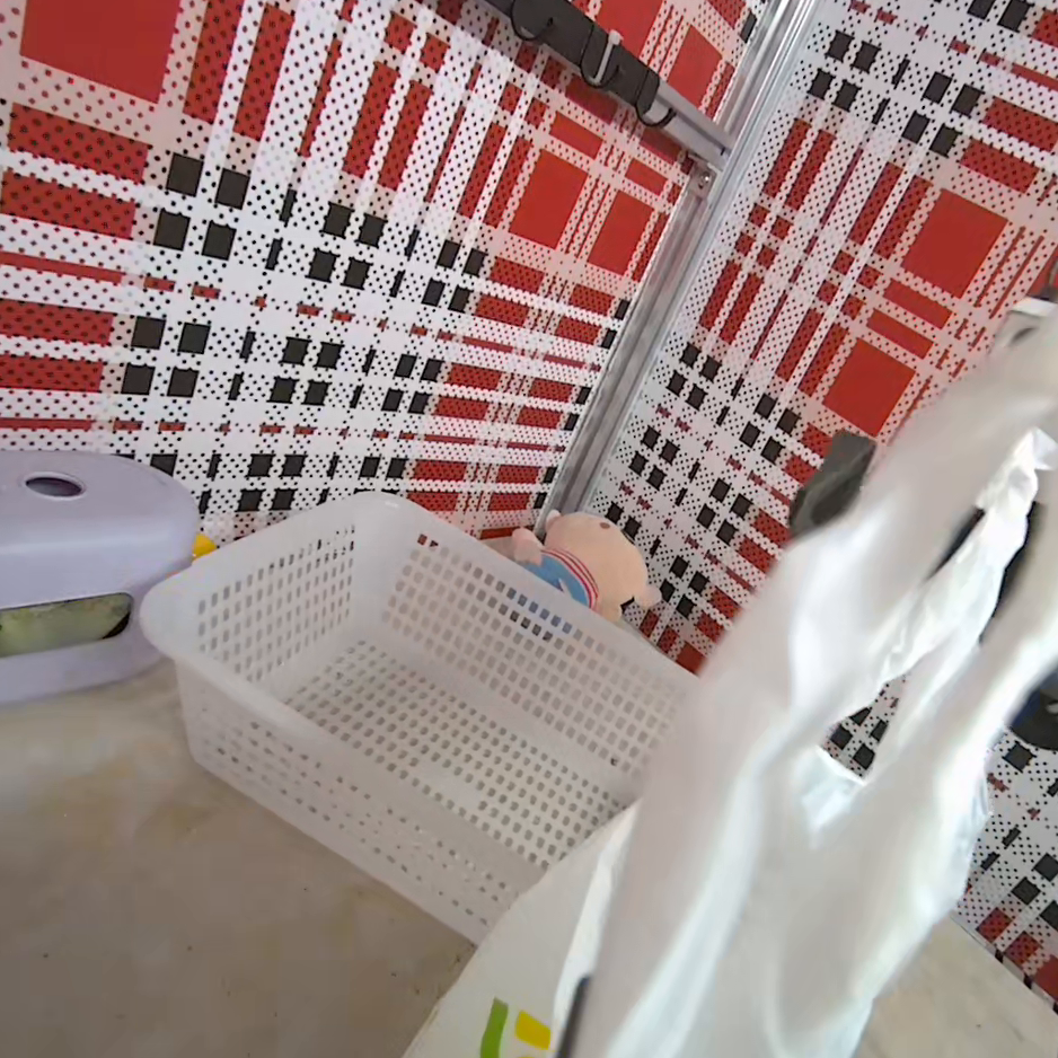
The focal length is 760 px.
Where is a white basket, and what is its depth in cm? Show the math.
Pixel: (415, 699)
Opposite edges: (303, 830), (487, 548)
Span in the image = √((487 − 303)² + (830 − 548)²) = 337 px
True span ≈ 24.8 cm
Depth = focal length × true span / span in the image = 760 × 24.8 / 337 = 55.9 cm
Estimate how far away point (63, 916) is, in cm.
36.8
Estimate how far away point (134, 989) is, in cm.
35.8
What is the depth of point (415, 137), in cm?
56.2
